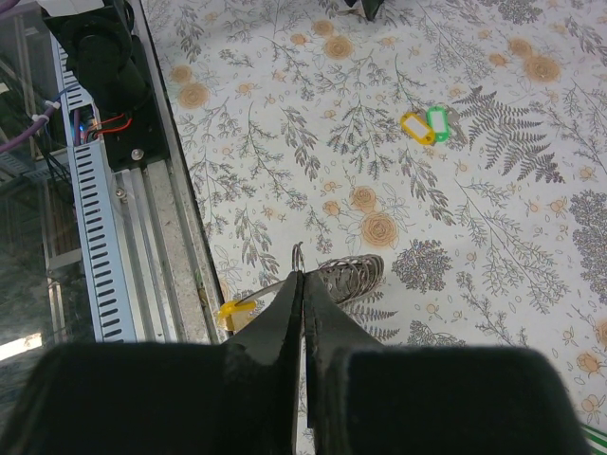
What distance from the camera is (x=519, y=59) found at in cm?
48.0

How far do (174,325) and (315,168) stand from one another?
0.231 metres

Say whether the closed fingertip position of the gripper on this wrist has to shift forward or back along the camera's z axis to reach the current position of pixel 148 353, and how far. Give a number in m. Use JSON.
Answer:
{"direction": "back", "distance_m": 0.115}

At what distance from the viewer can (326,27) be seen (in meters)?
0.506

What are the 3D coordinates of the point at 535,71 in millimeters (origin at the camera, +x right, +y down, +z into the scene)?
(295, -207, 473)

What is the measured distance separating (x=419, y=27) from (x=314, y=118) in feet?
0.672

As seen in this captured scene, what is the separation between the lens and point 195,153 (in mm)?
445

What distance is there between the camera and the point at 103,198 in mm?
427

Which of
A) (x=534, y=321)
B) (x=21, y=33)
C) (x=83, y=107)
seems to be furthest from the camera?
(x=21, y=33)

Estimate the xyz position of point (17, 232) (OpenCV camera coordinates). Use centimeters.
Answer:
(-33.2, 0.1, 42.1)

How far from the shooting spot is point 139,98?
446 mm

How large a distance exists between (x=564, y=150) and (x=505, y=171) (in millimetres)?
79

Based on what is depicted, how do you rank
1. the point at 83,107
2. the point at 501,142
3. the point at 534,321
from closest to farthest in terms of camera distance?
the point at 534,321 < the point at 501,142 < the point at 83,107

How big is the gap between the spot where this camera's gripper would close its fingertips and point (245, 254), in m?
0.260

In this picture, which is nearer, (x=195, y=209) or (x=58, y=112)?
(x=195, y=209)

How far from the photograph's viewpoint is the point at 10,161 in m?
0.464

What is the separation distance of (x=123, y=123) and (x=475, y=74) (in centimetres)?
44.5

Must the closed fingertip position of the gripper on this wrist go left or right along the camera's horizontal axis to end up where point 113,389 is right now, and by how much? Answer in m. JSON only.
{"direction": "left", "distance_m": 0.016}

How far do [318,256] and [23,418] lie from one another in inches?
14.54

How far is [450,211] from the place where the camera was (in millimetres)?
412

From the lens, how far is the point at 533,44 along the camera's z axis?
48.8cm

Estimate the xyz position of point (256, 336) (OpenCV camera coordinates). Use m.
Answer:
(-0.011, 0.023, 0.082)

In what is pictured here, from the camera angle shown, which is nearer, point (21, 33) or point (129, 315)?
point (129, 315)

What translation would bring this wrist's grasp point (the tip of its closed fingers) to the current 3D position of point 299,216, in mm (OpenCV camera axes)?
(-8, -35, 265)

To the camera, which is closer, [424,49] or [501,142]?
[501,142]

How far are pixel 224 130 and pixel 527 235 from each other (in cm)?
36.8

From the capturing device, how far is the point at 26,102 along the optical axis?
19.42 inches
